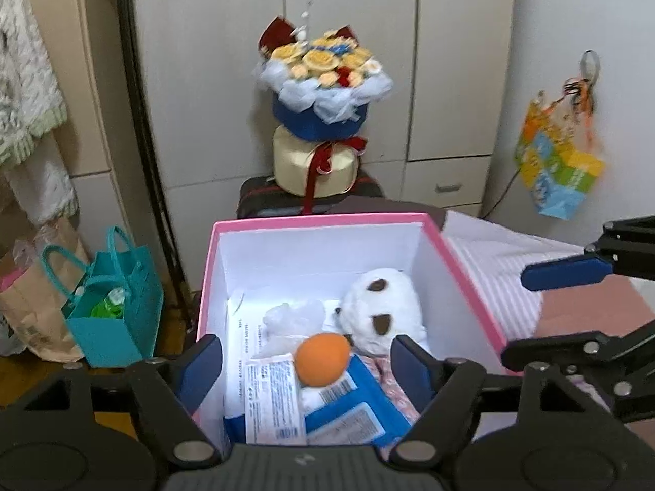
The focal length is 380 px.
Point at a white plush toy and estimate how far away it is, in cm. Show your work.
Pixel: (378, 309)
Edge pixels: (339, 323), (419, 302)
Apparent size = sqrt((419 - 339)**2 + (323 - 302)**2) = 83 px
Physical size ~ 7.7 cm
Distance = focal length * physical size / apparent size = 380 * 7.7 / 83 = 35.3 cm
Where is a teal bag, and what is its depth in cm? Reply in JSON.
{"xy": [108, 342], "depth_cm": 82.2}
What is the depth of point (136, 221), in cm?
118.0
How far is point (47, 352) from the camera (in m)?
0.883
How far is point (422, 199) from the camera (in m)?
1.213
